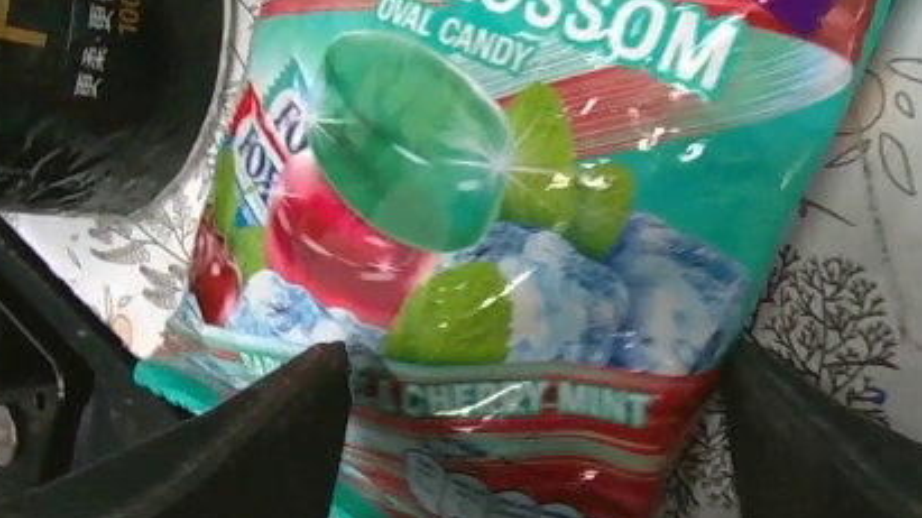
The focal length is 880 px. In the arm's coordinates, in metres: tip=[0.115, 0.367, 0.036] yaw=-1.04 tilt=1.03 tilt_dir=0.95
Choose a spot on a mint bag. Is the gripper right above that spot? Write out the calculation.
Mint bag: at (519, 155)
Where the gripper would land: (533, 367)
Gap right in the picture ~ 0.005 m
Gap up in the picture ~ 0.034 m
Picture right, in the arm's axes = (cos(yaw), sin(yaw)) = (cos(-1.04), sin(-1.04)) = (0.506, -0.862)
Picture up, in the arm's axes = (-sin(yaw), cos(yaw)) = (0.862, 0.506)
Move = gap right * picture right + gap up * picture up = 0.005 * (0.506, -0.862) + 0.034 * (0.862, 0.506) = (0.032, 0.013) m
Goal = tip + move = (0.115, 0.367) + (0.032, 0.013) = (0.147, 0.380) m
Length of the move = sqrt(0.032**2 + 0.013**2) = 0.035 m
Lined up (within 0.02 m)? 0.035 >= 0.02, so no
